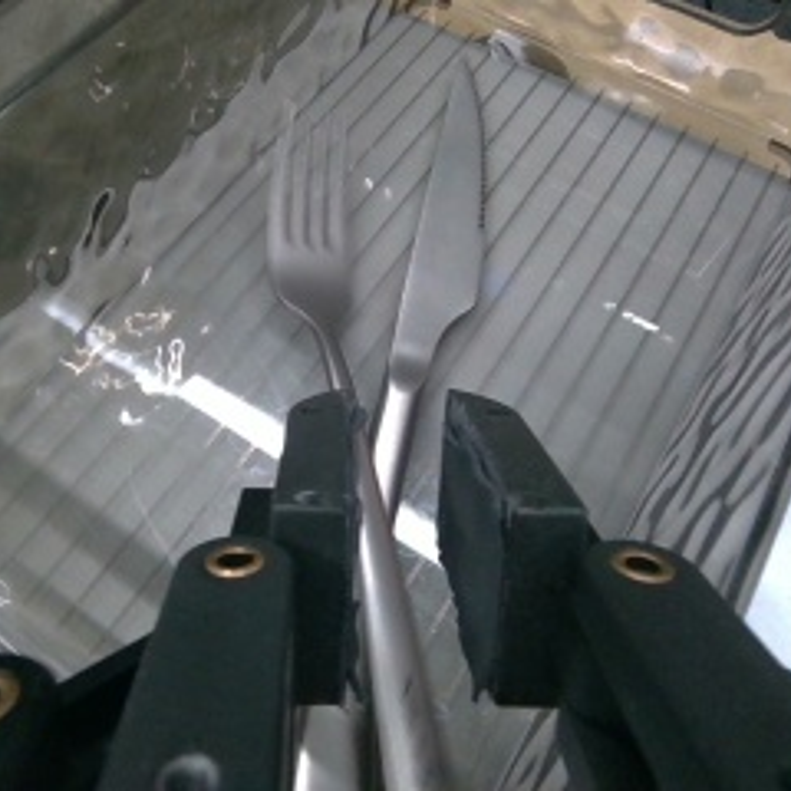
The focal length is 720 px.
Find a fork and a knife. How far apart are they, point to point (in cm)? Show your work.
Fork: pixel (308, 235), depth ~ 21.2 cm
Knife: pixel (449, 245), depth ~ 21.1 cm
Difference across the image ~ 4.2 cm
Depth difference = 21.2 - 21.1 = 0.1 cm
Distance = sqrt(difference across the image**2 + depth difference**2) = sqrt(4.2**2 + 0.1**2) = 4.2 cm
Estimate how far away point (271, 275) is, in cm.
20.6
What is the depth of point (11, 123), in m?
0.150
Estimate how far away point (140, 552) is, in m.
0.175
